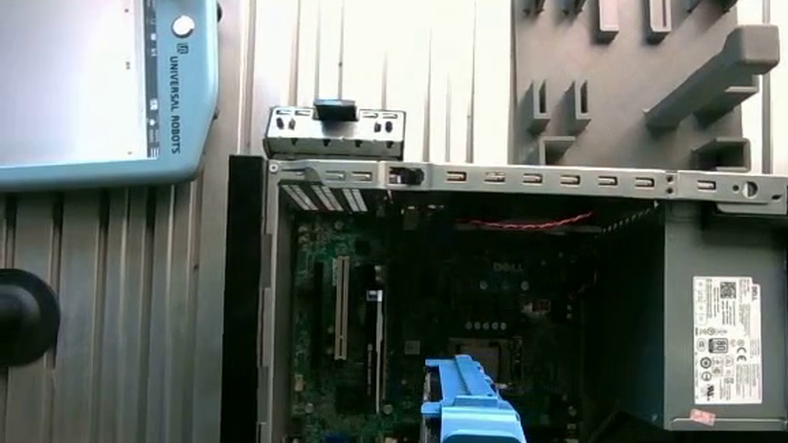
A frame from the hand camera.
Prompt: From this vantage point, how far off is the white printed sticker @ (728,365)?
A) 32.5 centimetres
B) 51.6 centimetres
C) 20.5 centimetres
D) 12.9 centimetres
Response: A

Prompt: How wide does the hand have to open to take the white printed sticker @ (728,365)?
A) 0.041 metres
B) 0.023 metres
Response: A

